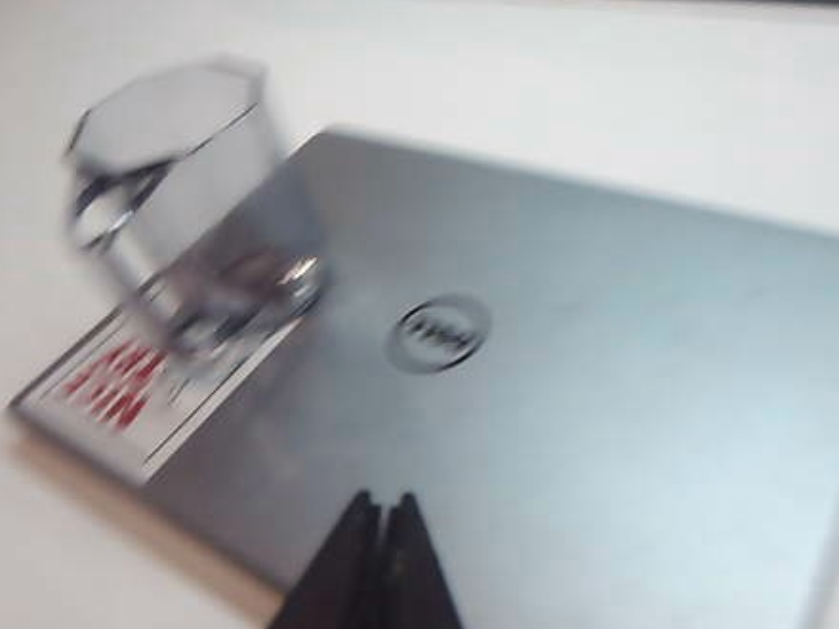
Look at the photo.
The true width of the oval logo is 4.5 centimeters.
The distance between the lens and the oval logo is 36.4 centimeters.
